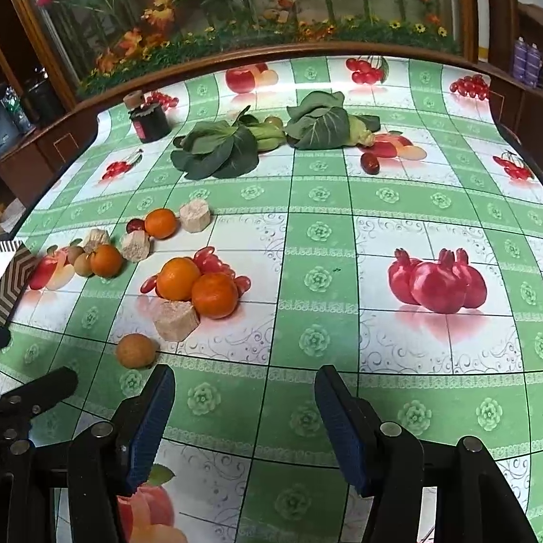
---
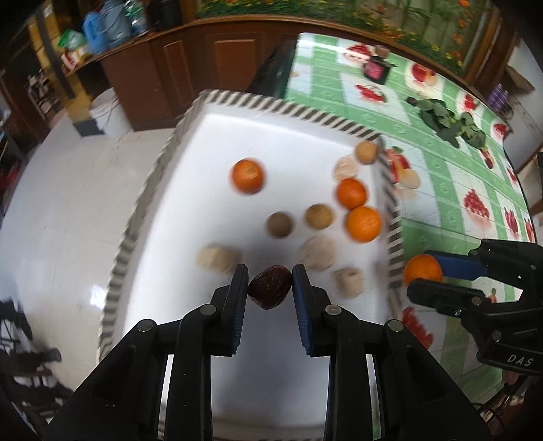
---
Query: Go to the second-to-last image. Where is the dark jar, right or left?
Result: left
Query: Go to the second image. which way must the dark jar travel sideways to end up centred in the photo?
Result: left
